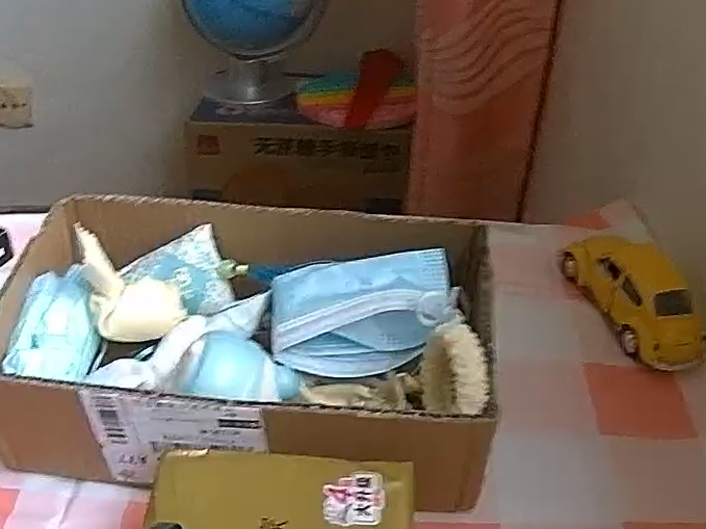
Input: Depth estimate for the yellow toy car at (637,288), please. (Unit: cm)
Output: 42.9 centimetres
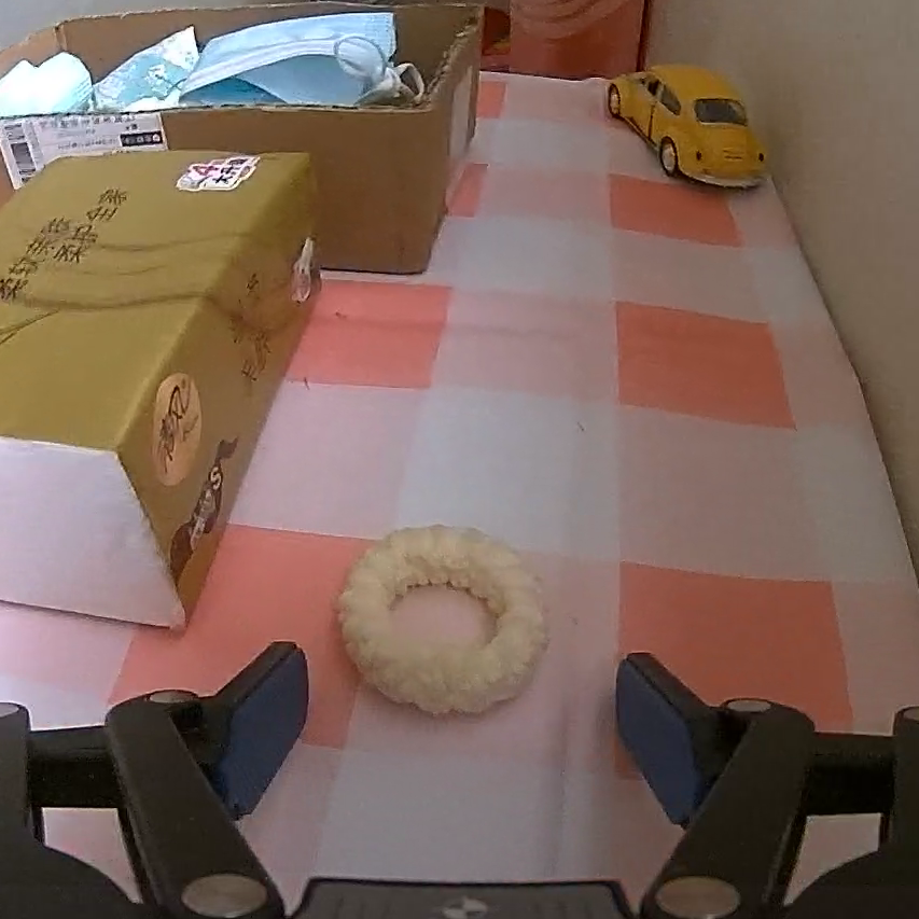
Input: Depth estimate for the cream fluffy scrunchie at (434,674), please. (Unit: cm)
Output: 16.3 centimetres
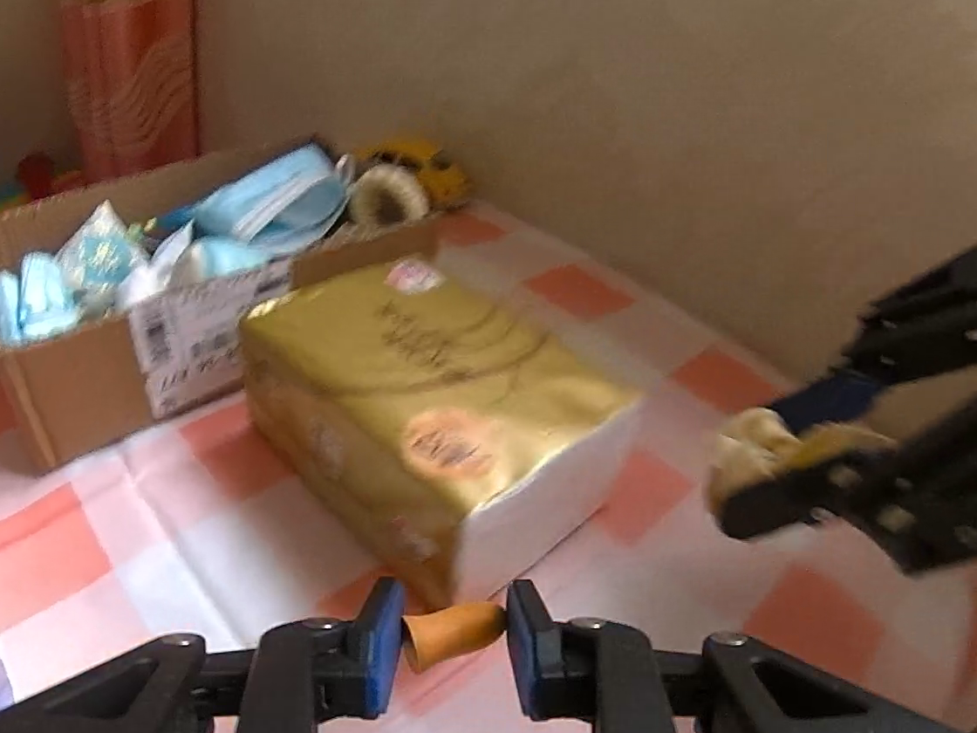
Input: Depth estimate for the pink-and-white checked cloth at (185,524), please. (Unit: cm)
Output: 24.0 centimetres
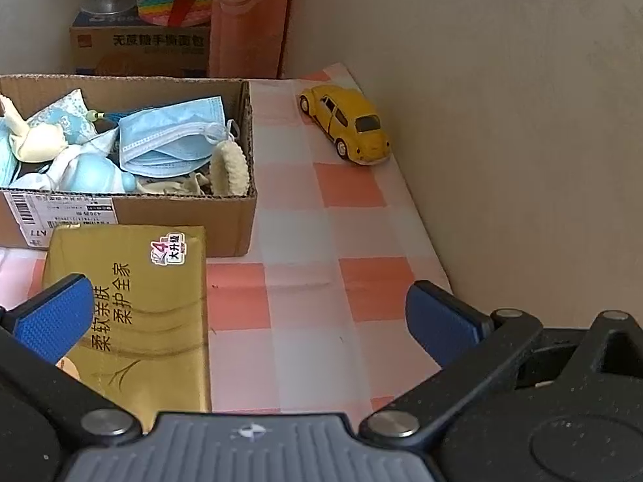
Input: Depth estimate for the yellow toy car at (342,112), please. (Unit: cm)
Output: 44.3 centimetres
